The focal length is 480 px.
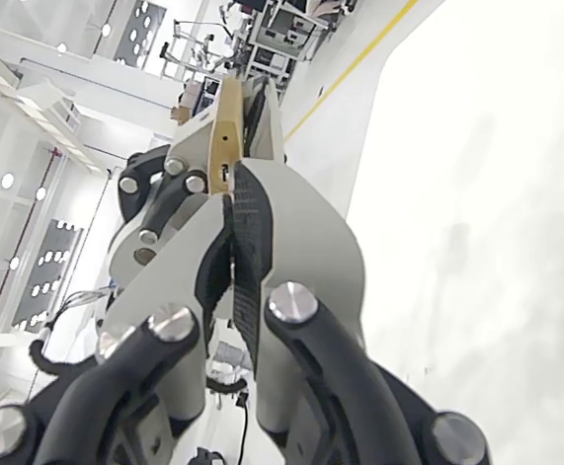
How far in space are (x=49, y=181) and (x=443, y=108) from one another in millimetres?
6299

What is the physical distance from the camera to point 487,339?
0.29 meters

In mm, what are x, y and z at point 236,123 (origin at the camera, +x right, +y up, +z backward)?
(-14, 40, -167)

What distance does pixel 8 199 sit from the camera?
5.47 m

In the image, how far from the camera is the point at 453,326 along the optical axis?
0.32 m

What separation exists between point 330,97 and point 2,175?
4132 millimetres

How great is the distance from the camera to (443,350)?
0.33m

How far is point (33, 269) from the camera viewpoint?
580.0 cm

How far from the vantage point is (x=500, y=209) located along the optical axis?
30.7 centimetres

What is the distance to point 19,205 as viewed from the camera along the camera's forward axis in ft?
18.86

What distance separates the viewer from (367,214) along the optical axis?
507mm

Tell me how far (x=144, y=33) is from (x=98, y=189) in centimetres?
213.1

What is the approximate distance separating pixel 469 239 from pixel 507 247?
0.123 ft

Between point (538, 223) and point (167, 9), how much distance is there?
6.44 meters

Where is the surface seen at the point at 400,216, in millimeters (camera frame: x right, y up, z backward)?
(108, 17, -436)

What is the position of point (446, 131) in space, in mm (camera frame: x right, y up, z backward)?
(136, 84, -395)

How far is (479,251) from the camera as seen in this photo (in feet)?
1.03
